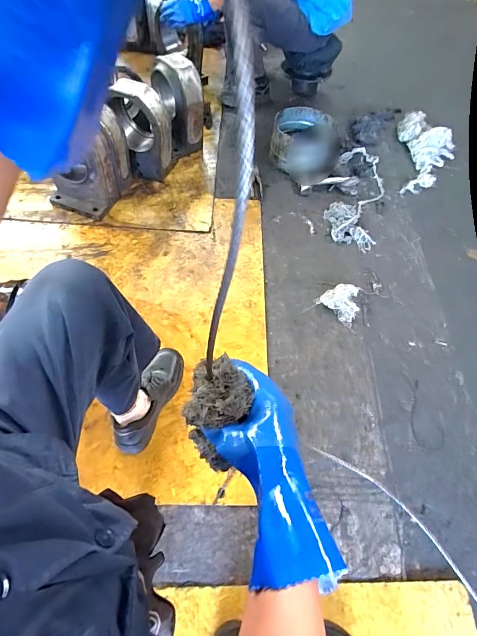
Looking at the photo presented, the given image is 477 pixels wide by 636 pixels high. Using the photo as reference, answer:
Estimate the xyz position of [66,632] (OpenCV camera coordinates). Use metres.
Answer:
(-0.117, 0.214, 0.239)

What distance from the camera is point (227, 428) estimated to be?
0.397 meters

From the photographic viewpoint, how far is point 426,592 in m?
0.759

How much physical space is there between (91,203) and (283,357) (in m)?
0.897

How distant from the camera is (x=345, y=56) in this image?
2.111 meters

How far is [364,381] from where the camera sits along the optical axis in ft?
3.293

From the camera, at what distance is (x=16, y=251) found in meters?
1.160

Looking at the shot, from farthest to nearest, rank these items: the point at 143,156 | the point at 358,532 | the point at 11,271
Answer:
the point at 143,156, the point at 11,271, the point at 358,532

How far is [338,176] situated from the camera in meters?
1.441

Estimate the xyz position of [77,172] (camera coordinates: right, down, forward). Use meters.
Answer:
(-0.556, -0.502, 1.212)

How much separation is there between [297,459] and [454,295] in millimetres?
1068

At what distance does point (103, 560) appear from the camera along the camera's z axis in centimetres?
30.9

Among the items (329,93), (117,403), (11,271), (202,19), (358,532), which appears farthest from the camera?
(329,93)

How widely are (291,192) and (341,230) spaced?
26.1 centimetres

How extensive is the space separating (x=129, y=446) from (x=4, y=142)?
783 mm

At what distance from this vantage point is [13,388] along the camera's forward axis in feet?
1.451

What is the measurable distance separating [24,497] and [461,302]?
4.205 feet

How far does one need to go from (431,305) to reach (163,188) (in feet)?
3.503

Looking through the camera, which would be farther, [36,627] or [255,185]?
[255,185]

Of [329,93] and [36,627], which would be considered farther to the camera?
[329,93]

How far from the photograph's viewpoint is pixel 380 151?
159.4 cm

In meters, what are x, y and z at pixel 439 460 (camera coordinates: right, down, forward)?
(0.515, 0.365, 0.897)

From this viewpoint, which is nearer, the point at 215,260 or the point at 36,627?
the point at 36,627
